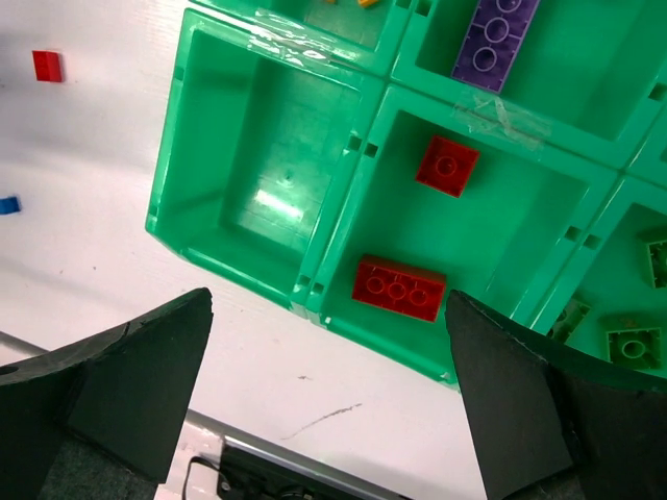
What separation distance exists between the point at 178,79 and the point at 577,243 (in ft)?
0.77

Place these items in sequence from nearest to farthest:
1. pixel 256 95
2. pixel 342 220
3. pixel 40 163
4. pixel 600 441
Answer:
pixel 600 441 < pixel 342 220 < pixel 256 95 < pixel 40 163

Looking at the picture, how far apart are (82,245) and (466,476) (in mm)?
422

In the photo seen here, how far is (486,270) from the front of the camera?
0.30 meters

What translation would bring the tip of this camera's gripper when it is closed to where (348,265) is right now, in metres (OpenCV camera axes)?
(0.010, -0.007, 0.130)

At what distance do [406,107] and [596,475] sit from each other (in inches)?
7.02

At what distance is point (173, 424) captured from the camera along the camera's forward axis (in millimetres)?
118

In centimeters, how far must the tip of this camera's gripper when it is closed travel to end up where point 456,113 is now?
11.7

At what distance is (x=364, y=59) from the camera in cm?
20.5

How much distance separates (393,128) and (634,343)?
21.5cm

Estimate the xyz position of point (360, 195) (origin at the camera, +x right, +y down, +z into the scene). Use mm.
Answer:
(10, -29, 227)

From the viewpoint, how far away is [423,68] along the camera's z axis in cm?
21.2

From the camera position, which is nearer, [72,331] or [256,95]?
[256,95]

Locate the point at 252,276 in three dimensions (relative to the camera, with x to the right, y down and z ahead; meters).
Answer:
(-0.067, 0.021, 0.307)

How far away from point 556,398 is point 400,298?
0.741 ft

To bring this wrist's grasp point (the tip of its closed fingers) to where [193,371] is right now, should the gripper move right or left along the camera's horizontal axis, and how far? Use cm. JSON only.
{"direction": "left", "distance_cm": 4.3}

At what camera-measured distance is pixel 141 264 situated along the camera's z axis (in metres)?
0.39

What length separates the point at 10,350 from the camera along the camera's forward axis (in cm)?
47.5

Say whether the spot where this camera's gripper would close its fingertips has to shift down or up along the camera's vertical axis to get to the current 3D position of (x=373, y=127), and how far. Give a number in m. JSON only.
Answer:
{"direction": "up", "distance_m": 0.082}

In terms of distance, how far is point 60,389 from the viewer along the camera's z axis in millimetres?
71

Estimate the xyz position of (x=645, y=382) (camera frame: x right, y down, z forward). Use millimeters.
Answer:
(51, 23, 68)

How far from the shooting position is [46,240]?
41.1 cm

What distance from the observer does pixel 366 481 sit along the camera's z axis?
39.5 cm

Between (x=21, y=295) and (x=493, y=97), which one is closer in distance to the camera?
(x=493, y=97)

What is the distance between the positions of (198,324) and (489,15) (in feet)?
0.74

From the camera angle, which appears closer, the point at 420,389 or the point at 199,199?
the point at 199,199

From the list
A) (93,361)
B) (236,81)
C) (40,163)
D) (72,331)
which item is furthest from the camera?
(72,331)
